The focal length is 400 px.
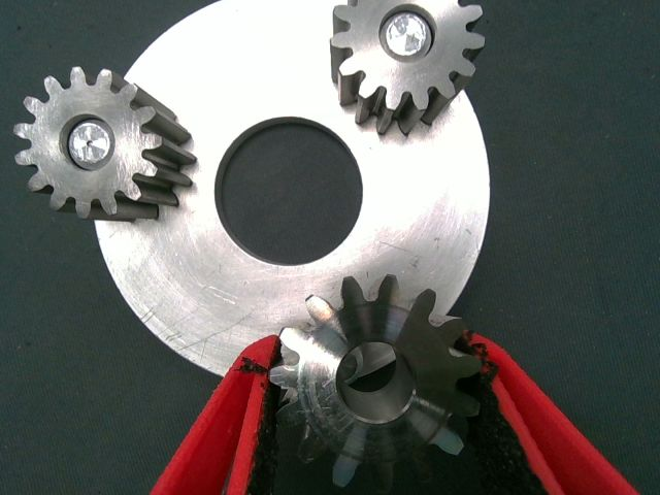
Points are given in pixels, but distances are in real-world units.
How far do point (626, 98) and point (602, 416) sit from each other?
121 millimetres

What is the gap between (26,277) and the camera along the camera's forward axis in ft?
0.486

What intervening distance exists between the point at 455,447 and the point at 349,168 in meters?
0.097

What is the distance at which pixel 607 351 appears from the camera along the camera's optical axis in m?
0.149

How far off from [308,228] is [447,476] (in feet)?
0.342

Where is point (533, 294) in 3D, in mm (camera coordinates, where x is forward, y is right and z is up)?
(147, 74, -19)

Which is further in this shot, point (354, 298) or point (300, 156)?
point (300, 156)

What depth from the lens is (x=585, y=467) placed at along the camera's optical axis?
61 millimetres

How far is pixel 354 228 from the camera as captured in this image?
0.140 m

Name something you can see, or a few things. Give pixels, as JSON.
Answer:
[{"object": "smaller gear", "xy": [384, 376]}]

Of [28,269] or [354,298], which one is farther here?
[28,269]

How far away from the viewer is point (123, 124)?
0.112m

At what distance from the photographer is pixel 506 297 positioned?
0.482ft

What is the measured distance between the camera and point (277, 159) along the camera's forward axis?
146 mm

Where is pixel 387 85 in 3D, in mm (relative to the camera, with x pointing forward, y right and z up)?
(111, 14, 44)

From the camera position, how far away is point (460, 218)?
13.9 centimetres

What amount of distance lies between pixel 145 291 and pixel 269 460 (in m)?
0.091
